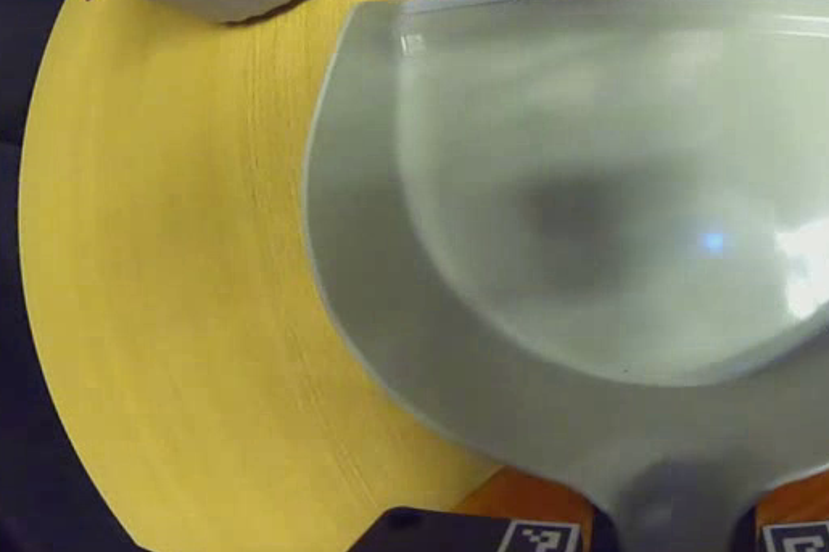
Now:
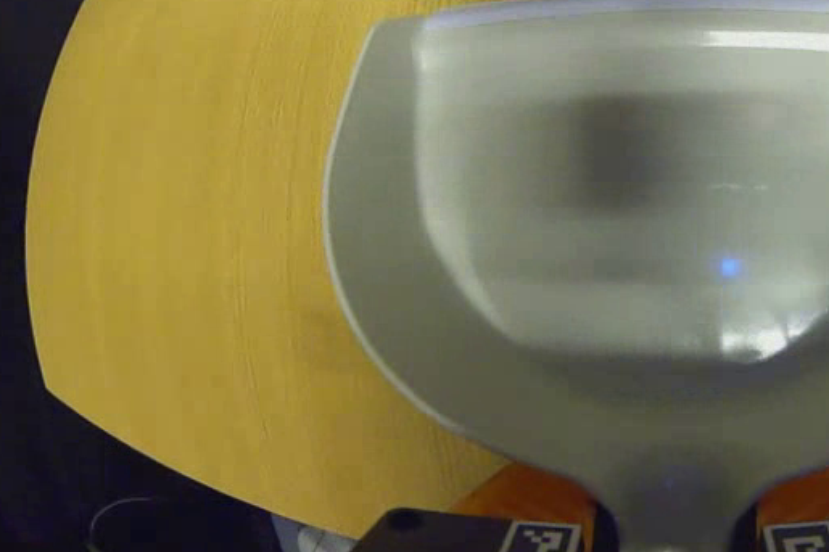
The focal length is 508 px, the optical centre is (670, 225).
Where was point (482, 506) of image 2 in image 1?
on the gripper
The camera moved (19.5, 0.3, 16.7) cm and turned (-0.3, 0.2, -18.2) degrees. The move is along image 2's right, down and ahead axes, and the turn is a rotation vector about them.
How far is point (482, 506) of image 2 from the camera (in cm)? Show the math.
Match in image 1: it moves with the camera, so can't triangulate
Estimated depth ≈ 8.8 cm
